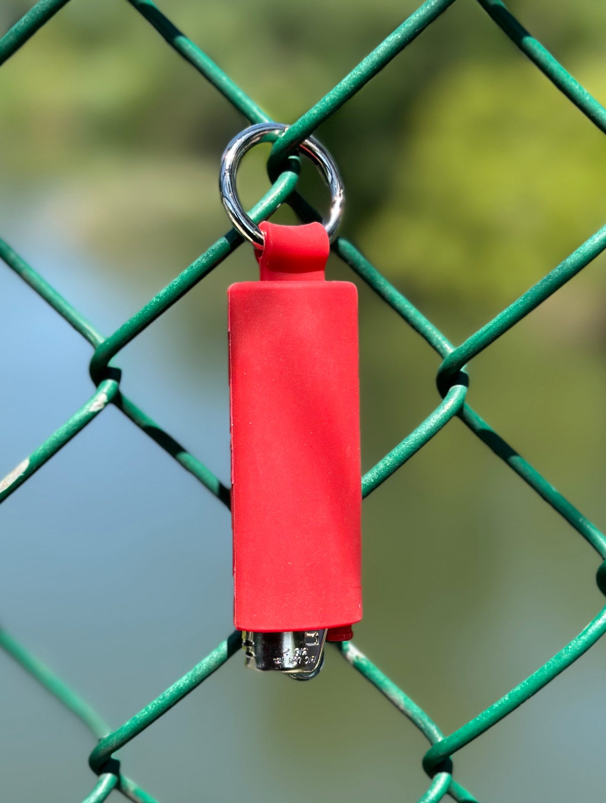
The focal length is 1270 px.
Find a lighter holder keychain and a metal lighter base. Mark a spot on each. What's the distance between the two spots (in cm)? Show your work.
Lighter holder keychain: at (292, 436), depth: about 26.1 cm
Metal lighter base: at (286, 652), depth: about 26.5 cm
Gap in the image plane: about 4.5 cm
Depth gap = 26.5 - 26.1 = 0.4 cm
Straight-line distance = sqrt(gap in the image plane^2 + depth gap^2) = sqrt(4.5^2 + 0.4^2) = 4.5 cm
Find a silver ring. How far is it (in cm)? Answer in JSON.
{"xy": [306, 149], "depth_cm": 28.8}
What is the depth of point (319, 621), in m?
0.262
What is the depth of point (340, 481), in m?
0.264
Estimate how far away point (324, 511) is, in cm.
26.2
